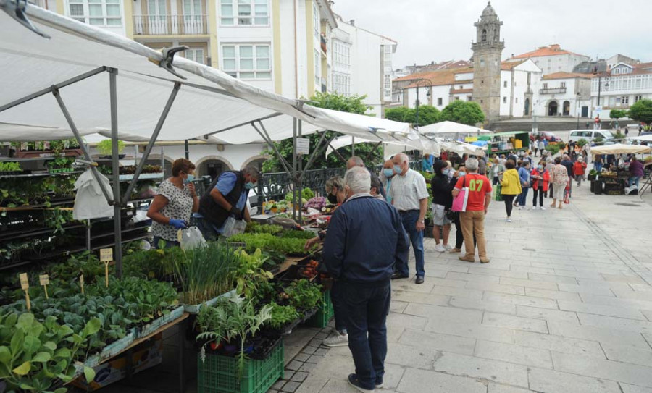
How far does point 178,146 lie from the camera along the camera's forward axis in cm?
2916

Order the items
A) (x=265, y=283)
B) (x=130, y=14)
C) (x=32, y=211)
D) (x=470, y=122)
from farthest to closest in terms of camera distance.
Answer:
(x=470, y=122)
(x=130, y=14)
(x=32, y=211)
(x=265, y=283)

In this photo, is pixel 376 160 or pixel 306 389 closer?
pixel 306 389

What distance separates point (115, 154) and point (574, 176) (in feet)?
85.4

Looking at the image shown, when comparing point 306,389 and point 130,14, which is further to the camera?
point 130,14

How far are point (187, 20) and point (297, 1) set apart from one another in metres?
6.52

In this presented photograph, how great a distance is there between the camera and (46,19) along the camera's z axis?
7.04ft

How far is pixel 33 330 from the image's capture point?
228 cm

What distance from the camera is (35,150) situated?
6.56 m

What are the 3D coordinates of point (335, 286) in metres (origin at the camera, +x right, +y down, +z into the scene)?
(0.08, 0.79, 4.00)

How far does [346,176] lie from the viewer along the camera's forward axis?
398 cm

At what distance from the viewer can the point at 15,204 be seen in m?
5.58

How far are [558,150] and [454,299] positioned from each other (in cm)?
4651

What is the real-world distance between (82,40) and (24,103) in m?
2.70

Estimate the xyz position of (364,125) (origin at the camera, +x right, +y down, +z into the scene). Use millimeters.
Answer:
(517, -965, 6254)

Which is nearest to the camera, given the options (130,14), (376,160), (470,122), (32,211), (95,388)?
(95,388)

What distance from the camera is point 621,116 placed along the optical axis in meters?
68.8

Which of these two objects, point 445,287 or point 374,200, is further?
point 445,287

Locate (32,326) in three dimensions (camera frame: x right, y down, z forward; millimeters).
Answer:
(-1481, 659, 2324)

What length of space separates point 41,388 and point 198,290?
152cm

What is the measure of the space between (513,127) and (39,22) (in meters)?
84.4

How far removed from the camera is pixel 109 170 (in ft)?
22.2

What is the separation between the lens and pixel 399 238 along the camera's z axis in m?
3.94
